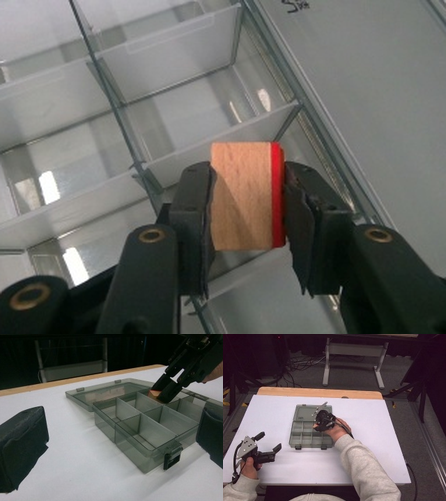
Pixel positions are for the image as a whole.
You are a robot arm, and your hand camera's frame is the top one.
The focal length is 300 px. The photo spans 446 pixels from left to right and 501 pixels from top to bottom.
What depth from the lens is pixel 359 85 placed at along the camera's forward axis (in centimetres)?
15.7

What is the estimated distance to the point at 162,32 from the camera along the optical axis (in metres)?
0.12

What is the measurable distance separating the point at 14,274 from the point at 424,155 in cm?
19.9

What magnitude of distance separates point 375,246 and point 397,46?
0.15 m

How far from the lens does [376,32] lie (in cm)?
16.8

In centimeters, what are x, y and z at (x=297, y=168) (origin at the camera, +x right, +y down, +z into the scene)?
(2.2, 0.1, 9.0)

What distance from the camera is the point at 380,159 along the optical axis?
147 mm

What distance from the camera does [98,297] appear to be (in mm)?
63

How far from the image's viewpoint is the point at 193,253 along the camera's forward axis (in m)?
0.07

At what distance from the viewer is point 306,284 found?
0.08m

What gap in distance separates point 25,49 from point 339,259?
178 mm

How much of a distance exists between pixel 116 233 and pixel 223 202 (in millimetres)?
73

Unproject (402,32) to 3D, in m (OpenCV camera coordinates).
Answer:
(0.101, -0.076, 0.170)

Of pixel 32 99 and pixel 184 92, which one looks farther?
pixel 184 92

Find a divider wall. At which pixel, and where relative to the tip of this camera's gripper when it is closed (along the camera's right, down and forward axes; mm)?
(219, 135), offset (-9, -17, -14)

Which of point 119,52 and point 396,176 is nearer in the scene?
point 119,52

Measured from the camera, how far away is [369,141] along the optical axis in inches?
5.86

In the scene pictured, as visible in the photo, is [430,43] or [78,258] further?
[430,43]
